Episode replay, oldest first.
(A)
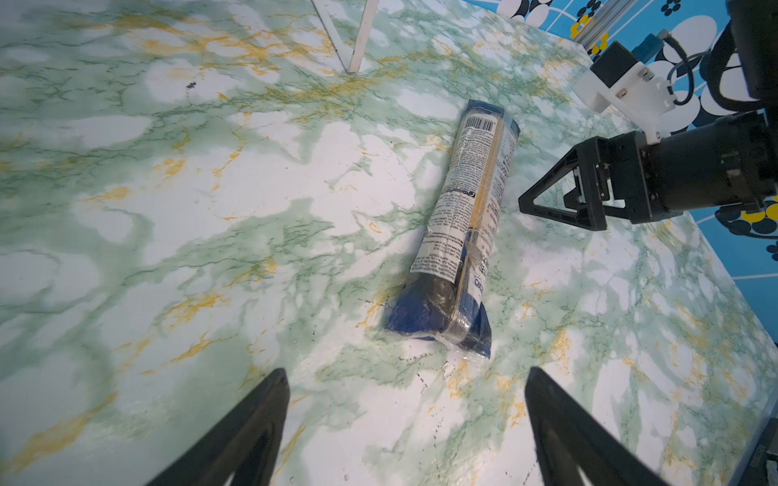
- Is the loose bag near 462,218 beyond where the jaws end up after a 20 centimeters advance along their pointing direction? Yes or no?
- No
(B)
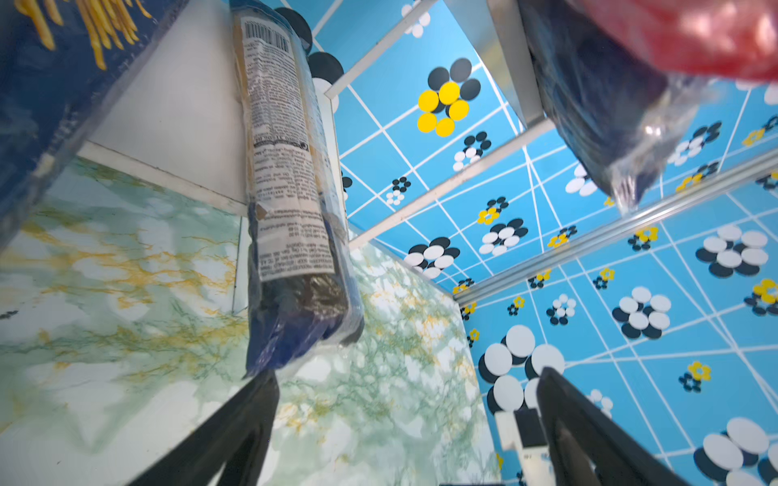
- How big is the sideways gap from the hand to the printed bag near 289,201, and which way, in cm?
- Left 6.4 centimeters
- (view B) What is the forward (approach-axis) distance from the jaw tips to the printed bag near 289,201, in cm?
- 8.4 centimeters
